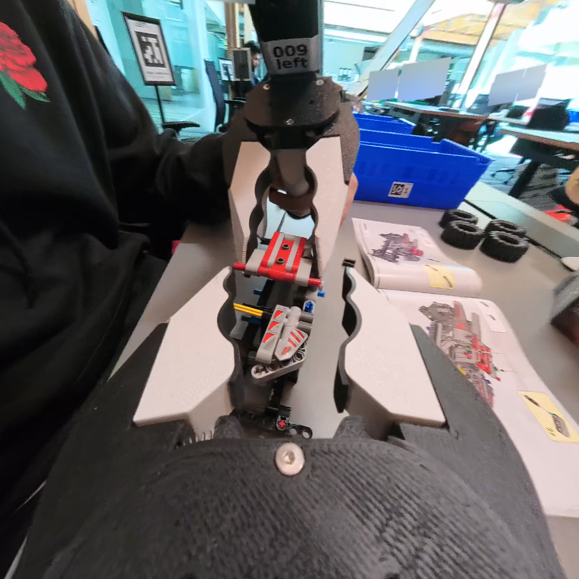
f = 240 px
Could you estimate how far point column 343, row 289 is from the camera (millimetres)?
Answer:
129
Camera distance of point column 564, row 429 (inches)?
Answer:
7.1
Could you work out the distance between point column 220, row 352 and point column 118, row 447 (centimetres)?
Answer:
3.3
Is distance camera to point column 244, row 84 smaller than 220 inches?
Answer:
Yes.
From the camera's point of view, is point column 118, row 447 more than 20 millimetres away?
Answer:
Yes.
